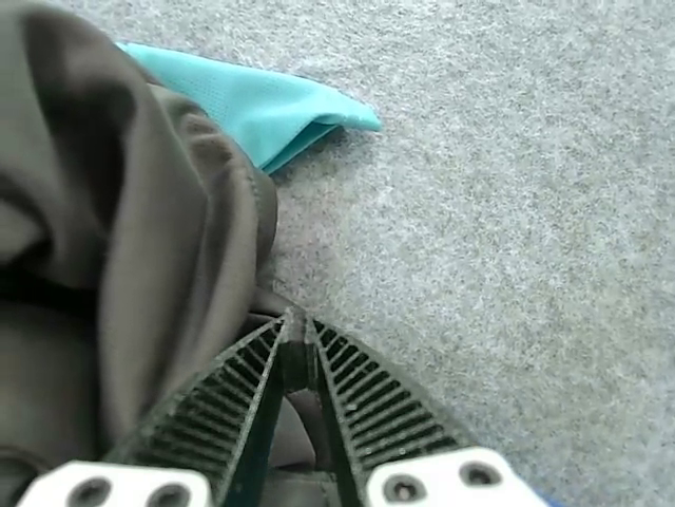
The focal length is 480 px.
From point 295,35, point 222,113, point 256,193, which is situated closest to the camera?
point 256,193

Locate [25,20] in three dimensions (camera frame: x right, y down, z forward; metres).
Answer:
(-0.058, -0.044, 0.093)

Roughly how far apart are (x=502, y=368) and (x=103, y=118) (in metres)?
0.150

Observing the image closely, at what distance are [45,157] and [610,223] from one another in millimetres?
199

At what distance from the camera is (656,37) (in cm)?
22.9

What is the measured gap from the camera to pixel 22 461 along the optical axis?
89 mm

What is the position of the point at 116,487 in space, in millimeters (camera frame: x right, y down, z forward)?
(-30, 34, 69)

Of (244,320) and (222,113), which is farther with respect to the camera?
(222,113)

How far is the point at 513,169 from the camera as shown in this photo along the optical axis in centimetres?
20.0

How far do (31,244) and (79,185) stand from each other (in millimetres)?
16

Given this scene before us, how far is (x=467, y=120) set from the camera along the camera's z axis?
8.11 inches

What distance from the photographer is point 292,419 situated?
134mm

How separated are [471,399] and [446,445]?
9.4cm

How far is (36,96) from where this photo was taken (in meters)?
0.095

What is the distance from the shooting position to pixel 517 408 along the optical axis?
17.0 centimetres

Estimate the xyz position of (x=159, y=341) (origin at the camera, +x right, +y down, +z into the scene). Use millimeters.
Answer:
(-38, 21, 109)

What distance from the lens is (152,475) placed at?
0.072 m

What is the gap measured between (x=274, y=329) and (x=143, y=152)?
5.4 centimetres

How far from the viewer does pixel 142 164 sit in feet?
0.341

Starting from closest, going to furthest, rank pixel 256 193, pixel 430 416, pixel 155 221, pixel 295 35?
pixel 430 416, pixel 155 221, pixel 256 193, pixel 295 35

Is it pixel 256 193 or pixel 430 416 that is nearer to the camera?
pixel 430 416

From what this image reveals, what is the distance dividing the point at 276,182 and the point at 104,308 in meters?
0.097

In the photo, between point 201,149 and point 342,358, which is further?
point 201,149
